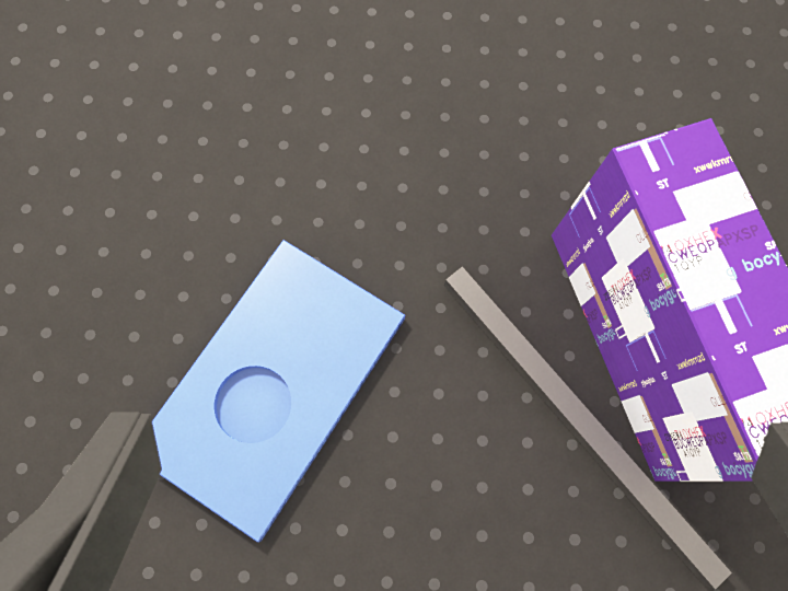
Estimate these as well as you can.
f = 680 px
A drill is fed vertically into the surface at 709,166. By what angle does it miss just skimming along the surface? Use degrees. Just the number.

90

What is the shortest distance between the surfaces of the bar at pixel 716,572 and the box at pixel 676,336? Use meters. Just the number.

0.004

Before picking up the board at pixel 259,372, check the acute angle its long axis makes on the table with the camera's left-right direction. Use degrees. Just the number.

58

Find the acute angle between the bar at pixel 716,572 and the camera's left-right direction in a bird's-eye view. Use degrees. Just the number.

51

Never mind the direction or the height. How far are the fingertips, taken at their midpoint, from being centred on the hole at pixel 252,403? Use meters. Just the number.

0.072

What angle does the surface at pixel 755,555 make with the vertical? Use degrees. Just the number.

90

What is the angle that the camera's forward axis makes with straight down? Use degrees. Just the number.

15

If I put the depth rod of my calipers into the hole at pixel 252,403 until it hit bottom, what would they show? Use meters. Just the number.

0.005

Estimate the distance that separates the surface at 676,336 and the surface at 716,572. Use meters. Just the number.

0.112

